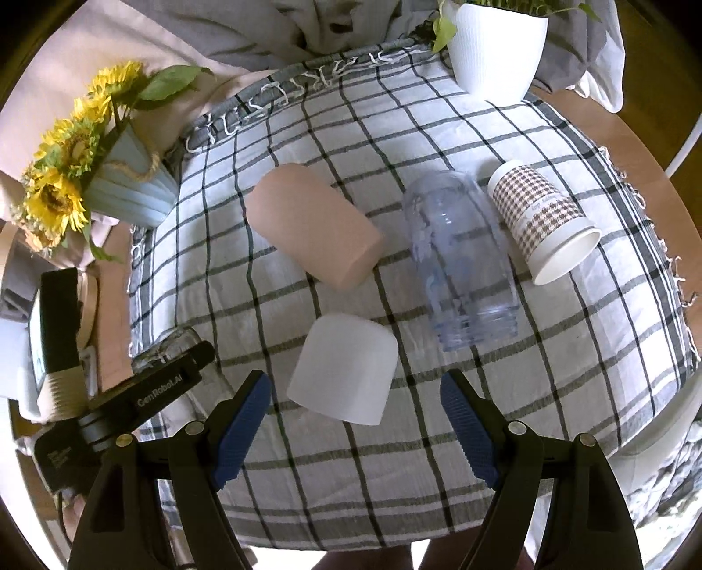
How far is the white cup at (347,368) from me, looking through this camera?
Looks like 6.2 inches.

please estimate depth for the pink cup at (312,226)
7.4 inches or so.

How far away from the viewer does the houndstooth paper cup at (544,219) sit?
Around 5.9 inches.

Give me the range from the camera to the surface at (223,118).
Depth: 13.0 inches.

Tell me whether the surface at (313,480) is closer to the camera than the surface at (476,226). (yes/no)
no

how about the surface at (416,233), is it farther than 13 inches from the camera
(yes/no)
no

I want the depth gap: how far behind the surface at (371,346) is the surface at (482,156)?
Just about 2.8 inches.

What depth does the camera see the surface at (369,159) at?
It's about 10.4 inches away.

